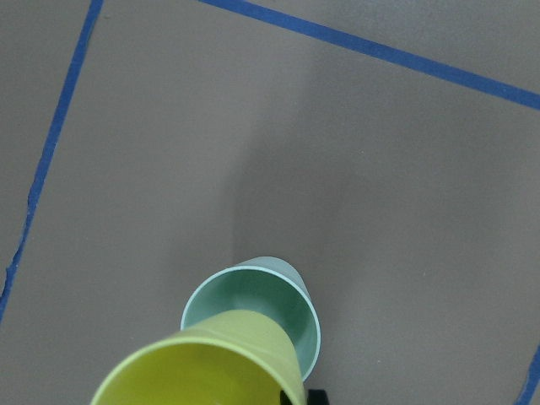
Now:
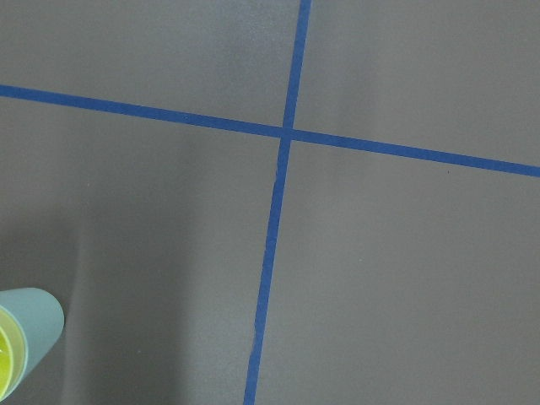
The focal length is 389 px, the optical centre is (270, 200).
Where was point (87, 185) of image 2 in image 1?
[363, 152]
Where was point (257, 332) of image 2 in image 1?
[531, 379]
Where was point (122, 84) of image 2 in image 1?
[434, 35]
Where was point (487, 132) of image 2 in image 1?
out of view
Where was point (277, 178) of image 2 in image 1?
out of view
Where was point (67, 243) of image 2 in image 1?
[326, 216]
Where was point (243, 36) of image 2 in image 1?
out of view
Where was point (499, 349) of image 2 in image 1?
out of view
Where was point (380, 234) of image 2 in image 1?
out of view
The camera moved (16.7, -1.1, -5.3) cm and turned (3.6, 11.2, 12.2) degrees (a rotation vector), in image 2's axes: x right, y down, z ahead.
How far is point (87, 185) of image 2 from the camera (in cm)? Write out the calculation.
Same point in image 1: (363, 152)
Lens distortion: small
Corrected for the turn = (363, 152) rotated by (-3.6, -11.2, -12.2) degrees = (276, 167)
Parallax in x = 276 - 87 = 189 px
Pixels from centre = 276 - 270 = 6 px
Depth = (focal length * move right - pixels from centre * move ahead) / parallax = (389 * 16.7 - 6 * (-5.3)) / 189 = (6496.3 - (-31.8)) / 189 = 6528.1 / 189 = 34.5 cm
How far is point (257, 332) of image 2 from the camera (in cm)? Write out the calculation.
Same point in image 1: (531, 379)
Lens distortion: small
Corrected for the turn = (531, 379) rotated by (-3.6, -11.2, -12.2) degrees = (468, 340)
Parallax in x = 468 - 257 = 211 px
Pixels from centre = 468 - 270 = 198 px
Depth = (focal length * move right - pixels from centre * move ahead) / parallax = (389 * 16.7 - 198 * (-5.3)) / 211 = (6496.3 - (-1049.4)) / 211 = 7545.7 / 211 = 35.8 cm
